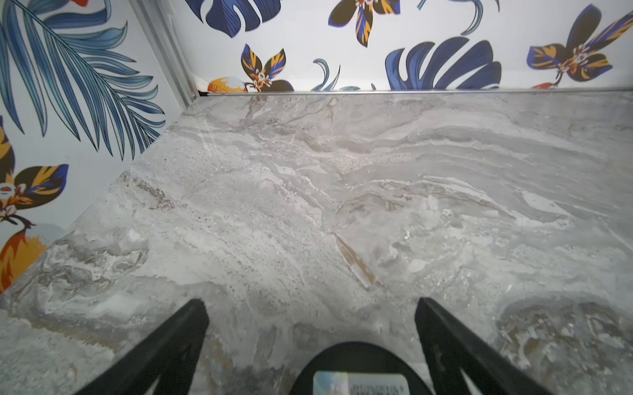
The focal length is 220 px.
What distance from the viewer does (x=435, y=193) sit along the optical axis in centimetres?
22.3

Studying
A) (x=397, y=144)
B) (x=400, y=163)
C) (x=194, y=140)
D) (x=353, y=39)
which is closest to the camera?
(x=400, y=163)

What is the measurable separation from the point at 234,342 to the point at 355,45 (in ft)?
1.38

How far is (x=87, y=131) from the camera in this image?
0.28 m

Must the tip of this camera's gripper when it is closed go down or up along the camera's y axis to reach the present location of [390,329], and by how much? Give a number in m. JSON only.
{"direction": "down", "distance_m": 0.039}

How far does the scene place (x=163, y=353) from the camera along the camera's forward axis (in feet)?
0.23

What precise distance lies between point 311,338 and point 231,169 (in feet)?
0.64

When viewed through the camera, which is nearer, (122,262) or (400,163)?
(122,262)

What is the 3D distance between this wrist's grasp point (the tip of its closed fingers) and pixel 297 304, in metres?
0.07

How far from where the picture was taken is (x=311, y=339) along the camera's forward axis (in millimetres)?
147

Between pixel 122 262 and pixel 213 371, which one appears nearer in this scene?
pixel 213 371

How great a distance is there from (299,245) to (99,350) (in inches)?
5.95

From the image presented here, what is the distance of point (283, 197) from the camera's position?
0.765ft

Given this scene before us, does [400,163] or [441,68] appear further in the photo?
[441,68]

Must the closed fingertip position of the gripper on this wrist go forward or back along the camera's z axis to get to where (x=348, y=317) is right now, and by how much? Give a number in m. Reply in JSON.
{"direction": "forward", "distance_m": 0.059}

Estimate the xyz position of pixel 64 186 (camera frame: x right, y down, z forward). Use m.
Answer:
(-0.293, 0.000, 0.261)

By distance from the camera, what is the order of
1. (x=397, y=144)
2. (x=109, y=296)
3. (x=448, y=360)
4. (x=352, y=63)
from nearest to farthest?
(x=448, y=360) < (x=109, y=296) < (x=397, y=144) < (x=352, y=63)

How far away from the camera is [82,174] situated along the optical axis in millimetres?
279

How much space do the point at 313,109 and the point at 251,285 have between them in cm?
26.8

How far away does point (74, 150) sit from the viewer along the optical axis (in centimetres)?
27.1

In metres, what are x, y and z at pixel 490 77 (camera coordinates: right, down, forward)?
(0.308, -0.177, 0.380)

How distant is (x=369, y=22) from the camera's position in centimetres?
35.8

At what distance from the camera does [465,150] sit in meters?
0.26

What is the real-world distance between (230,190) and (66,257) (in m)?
0.15

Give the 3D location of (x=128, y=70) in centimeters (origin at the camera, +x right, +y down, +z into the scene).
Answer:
(-27.8, -16.5, 33.4)

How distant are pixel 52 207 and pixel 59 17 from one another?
206 mm

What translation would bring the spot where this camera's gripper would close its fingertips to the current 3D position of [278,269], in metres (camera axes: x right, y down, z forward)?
(-0.028, 0.013, 0.085)
